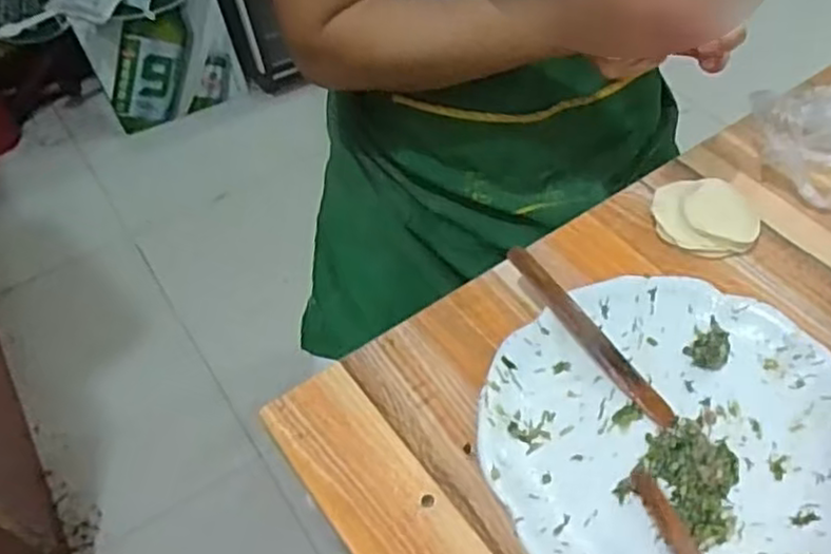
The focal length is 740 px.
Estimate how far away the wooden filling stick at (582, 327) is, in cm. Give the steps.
Edge pixels: (511, 249), (670, 426)
Actual span ≈ 14.9 cm
Apparent span = √((670 - 511)² + (426 - 249)²) = 238 px
Distance from the camera = focal length · actual span / apparent span = 740 · 14.9 / 238 = 46.3 cm
